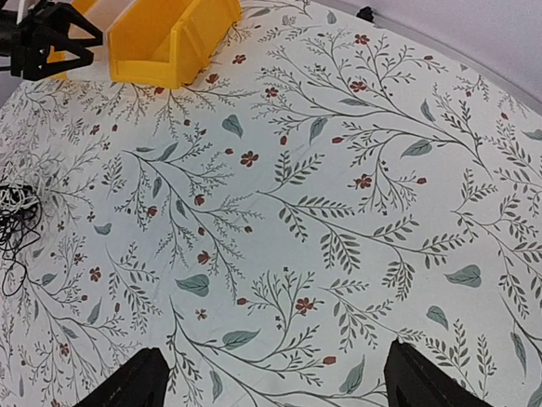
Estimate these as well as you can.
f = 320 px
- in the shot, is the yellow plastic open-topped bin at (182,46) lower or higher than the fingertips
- higher
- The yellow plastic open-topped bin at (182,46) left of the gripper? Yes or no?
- yes
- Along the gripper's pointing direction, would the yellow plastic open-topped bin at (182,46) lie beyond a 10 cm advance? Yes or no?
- yes
